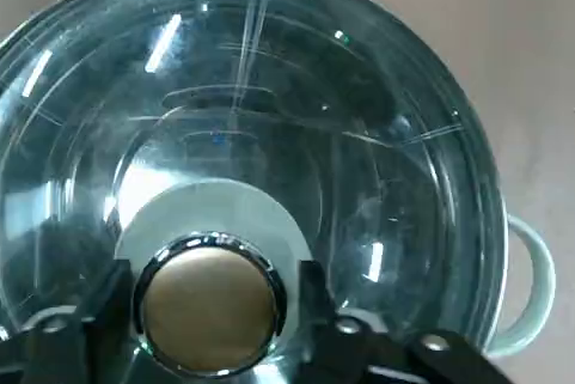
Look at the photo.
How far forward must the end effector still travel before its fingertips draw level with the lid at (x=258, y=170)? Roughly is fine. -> About 0.06 meters, forward only.
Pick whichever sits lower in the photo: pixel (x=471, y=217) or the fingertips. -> In the photo, the fingertips appear lower than pixel (x=471, y=217).
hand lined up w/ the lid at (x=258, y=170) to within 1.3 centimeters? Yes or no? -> no
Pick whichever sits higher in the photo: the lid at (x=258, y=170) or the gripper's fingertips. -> In the photo, the lid at (x=258, y=170) appears higher than the gripper's fingertips.
